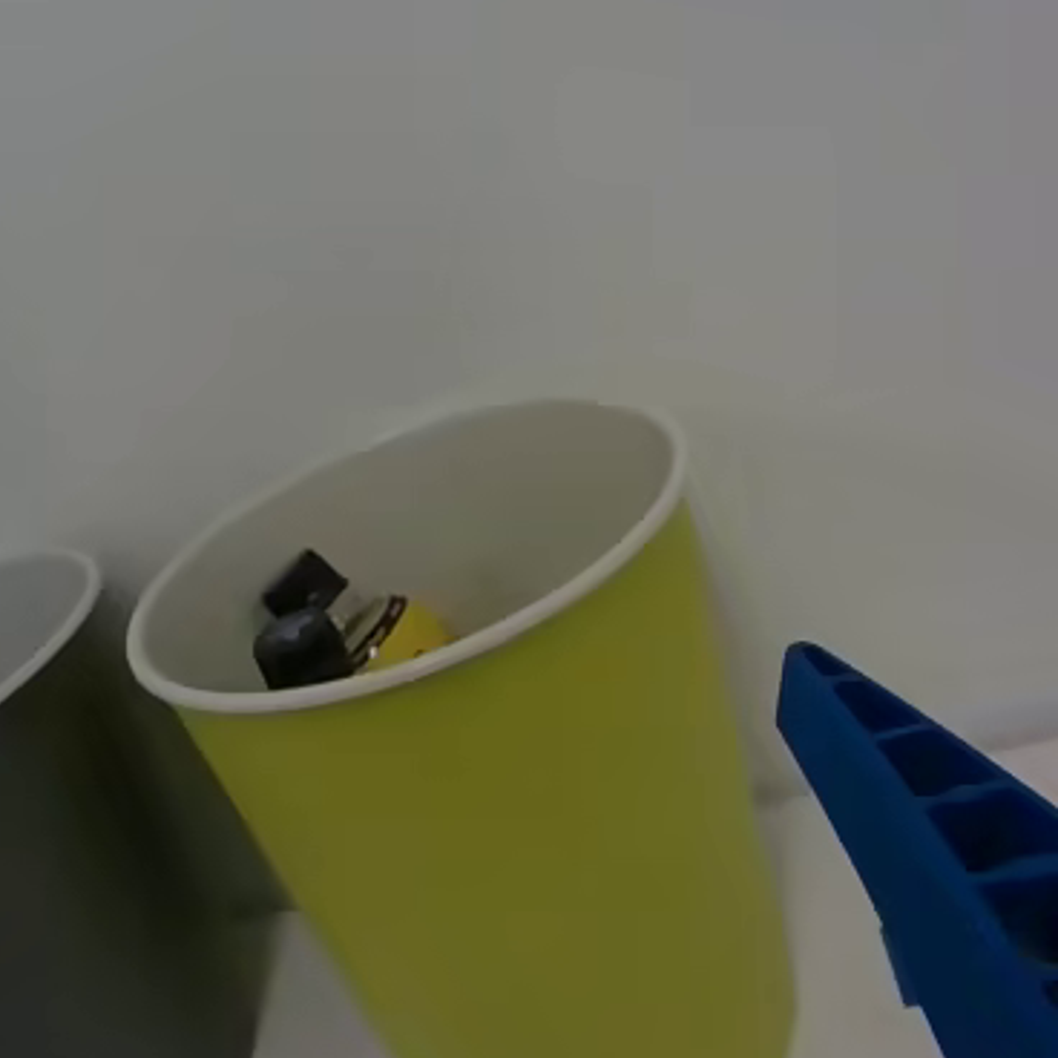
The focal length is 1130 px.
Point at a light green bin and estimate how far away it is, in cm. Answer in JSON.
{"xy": [498, 820], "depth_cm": 32.5}
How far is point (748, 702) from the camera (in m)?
0.520
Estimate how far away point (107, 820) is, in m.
0.432
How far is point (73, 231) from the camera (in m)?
0.480
